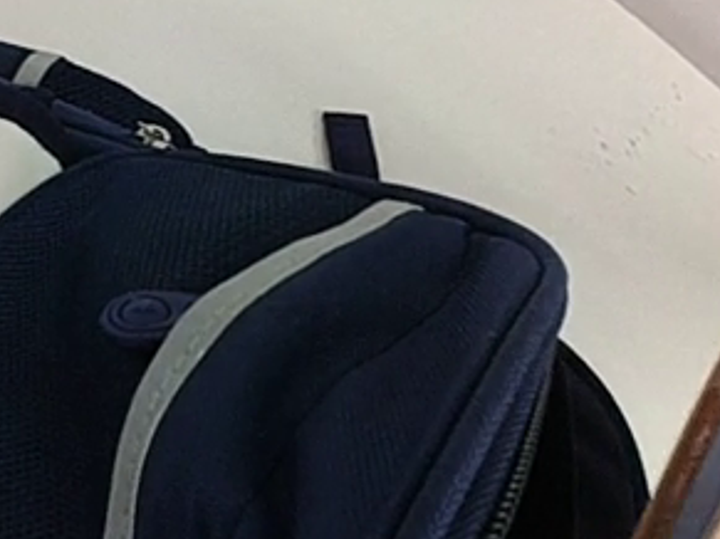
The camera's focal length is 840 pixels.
* **point (x=421, y=58) z distance from camera:** 496 millimeters
* **distance from camera to point (x=206, y=30):** 456 millimeters
* **depth of point (x=656, y=466):** 391 millimeters
* **point (x=708, y=238) depth estimate:** 492 millimeters
